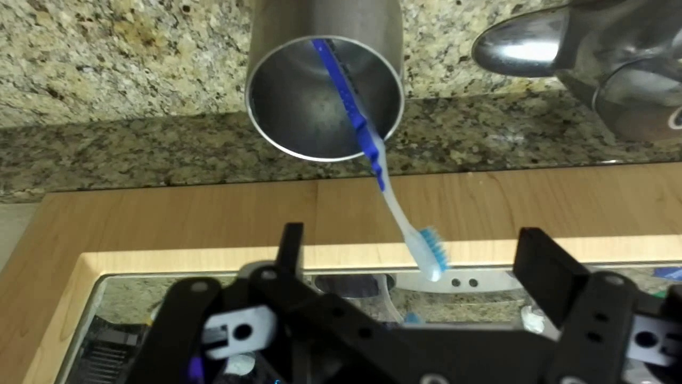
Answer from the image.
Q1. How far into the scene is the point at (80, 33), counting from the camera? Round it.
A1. Depth: 29 centimeters.

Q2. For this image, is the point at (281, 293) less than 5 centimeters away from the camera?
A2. No.

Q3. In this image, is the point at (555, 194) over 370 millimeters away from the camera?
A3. No.

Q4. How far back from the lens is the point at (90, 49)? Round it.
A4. Maybe 31 centimeters.

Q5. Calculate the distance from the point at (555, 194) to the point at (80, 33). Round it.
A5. Estimated: 36 centimeters.

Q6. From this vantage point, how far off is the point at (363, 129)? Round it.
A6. Roughly 21 centimeters.

